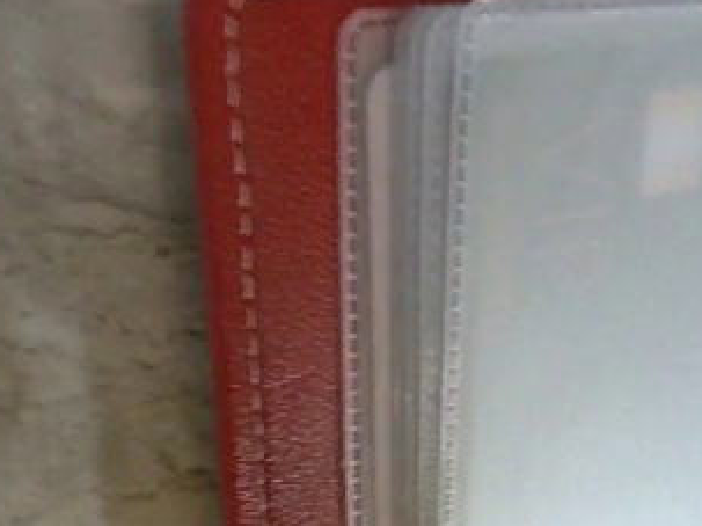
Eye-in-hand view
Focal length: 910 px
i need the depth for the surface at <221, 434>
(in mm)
91 mm
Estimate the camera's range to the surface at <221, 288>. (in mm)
85 mm
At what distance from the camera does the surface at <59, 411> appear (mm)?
88 mm
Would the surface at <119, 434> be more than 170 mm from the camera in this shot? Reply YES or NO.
NO
